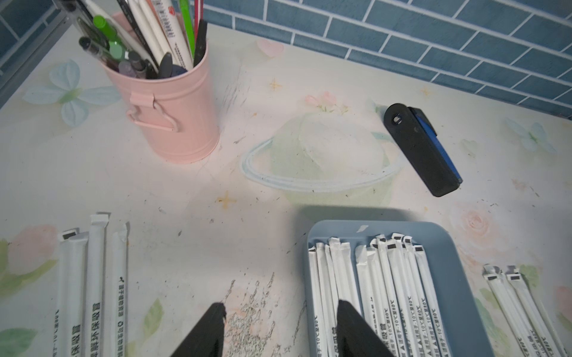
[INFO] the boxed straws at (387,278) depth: 241 millimetres
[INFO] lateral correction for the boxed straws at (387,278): right
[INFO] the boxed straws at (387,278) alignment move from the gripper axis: right: 130 millimetres, then down: 109 millimetres
